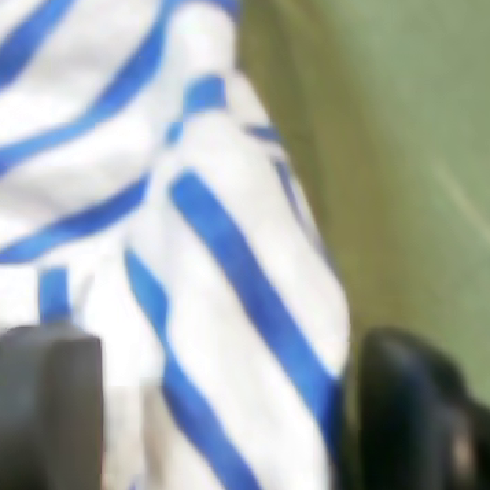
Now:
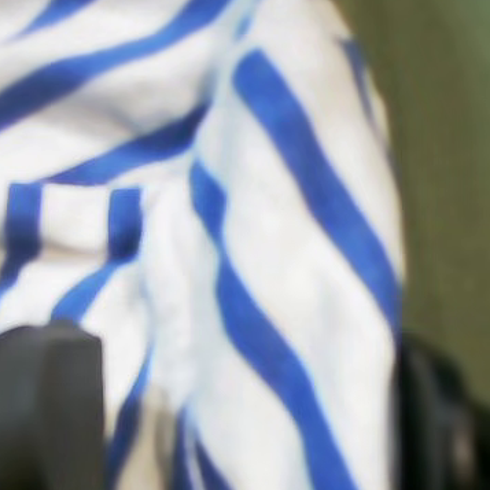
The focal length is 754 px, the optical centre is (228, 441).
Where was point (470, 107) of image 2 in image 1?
[374, 182]
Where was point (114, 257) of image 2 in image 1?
hidden
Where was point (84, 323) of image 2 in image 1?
hidden
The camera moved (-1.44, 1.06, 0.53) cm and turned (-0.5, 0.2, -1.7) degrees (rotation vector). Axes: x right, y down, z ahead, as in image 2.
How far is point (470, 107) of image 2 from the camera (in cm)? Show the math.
In image 1: (374, 182)
Lens distortion: small
With the camera's turn undone = (374, 182) rotated by (0.5, -0.2, 1.7) degrees = (379, 179)
Shift in x = 379 - 470 = -91 px
Pixels from centre = 379 - 228 = 151 px
Depth = (focal length * move right - pixels from centre * move ahead) / shift = (754 * (-1.44) - 151 * 0.53) / (-91) = (-1085.76 - 80.03) / (-91) = -1165.79 / (-91) = 12.8 cm
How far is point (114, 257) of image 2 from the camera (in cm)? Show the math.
In image 1: hidden, so can't triangulate
Depth by eye ~ 12.7 cm
